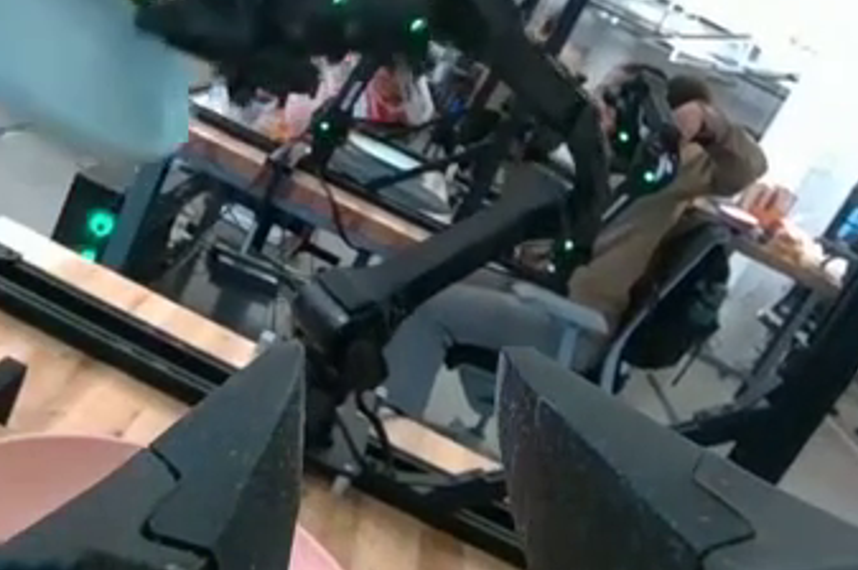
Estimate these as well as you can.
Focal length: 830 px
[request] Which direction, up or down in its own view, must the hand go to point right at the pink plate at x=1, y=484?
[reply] down
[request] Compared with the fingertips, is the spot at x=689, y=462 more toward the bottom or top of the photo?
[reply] bottom
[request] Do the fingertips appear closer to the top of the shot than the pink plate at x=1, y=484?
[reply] yes
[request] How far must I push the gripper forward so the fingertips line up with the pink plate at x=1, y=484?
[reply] 16.6 cm
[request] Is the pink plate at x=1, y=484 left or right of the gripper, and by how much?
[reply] left 13.9 cm
